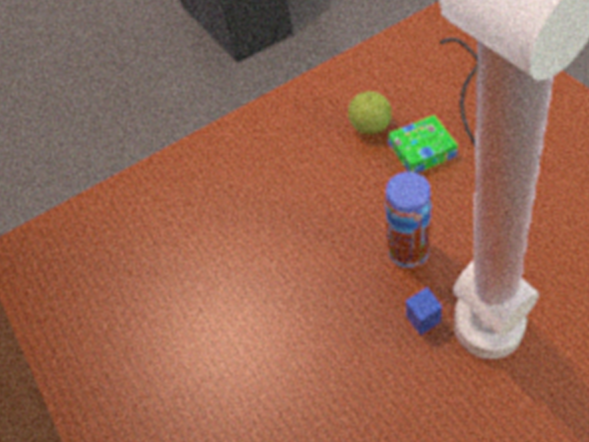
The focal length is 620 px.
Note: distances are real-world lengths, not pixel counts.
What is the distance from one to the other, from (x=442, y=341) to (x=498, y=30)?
1.803 ft

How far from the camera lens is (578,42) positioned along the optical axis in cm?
35.2

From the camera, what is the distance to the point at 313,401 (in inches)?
31.50

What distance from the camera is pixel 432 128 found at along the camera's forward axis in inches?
38.40

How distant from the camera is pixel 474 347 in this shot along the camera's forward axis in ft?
2.543

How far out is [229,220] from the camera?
3.185 feet

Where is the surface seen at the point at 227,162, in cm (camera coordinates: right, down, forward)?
(-10.7, -9.6, 103.5)

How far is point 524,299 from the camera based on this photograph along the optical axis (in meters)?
0.690

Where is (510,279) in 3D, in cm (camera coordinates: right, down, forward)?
(22.8, 6.4, 64.3)

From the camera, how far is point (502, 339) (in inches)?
30.07

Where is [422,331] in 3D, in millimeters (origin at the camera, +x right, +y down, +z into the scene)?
(168, 144, 816)

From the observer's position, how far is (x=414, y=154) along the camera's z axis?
951 mm

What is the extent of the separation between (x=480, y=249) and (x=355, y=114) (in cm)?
43.5

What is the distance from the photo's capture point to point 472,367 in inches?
30.99
